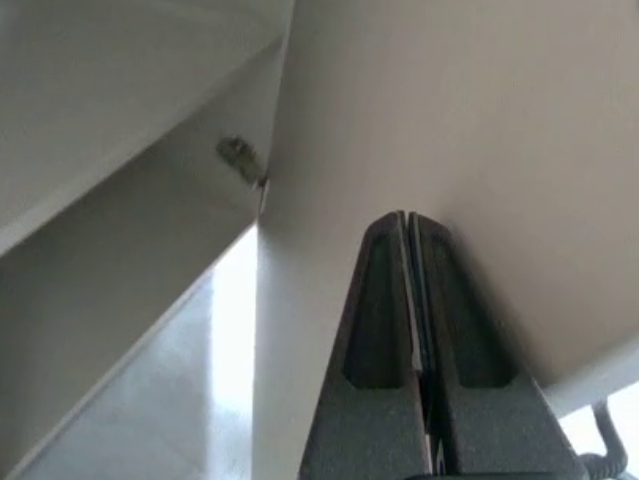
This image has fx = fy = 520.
How far back from the lens is the spot at (7,294)? Roughly is fine. 57 cm
I'd like the distance from the camera to the spot at (164,386). Roughly is fine. 68 cm
Guess how far the spot at (232,455) is from the lens. Roughly is fine. 65 cm
Depth estimate for the spot at (33,360), please. Roughly is fine. 54 cm
Give me the range from the camera to the spot at (160,13). Roughly is fine. 44 cm
Is the spot at (117,71) less than 20 cm from the camera? Nope
Quick one: depth of the spot at (139,457)? Roughly is fine. 62 cm
